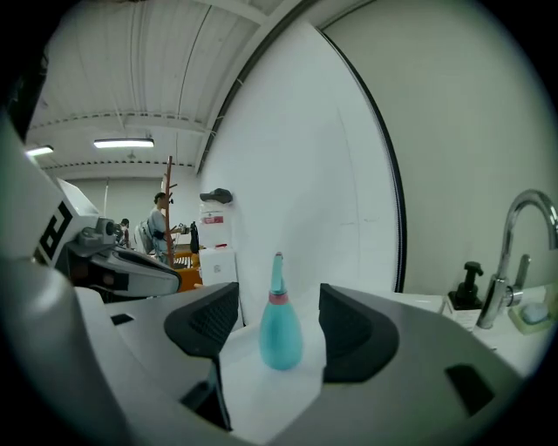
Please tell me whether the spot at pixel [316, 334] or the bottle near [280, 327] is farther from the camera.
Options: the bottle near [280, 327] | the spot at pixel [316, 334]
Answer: the spot at pixel [316, 334]
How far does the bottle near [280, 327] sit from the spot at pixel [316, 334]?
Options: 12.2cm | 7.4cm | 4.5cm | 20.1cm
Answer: 12.2cm
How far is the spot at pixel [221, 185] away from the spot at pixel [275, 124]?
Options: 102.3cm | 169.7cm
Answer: 102.3cm
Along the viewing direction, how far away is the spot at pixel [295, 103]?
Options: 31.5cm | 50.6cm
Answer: 50.6cm
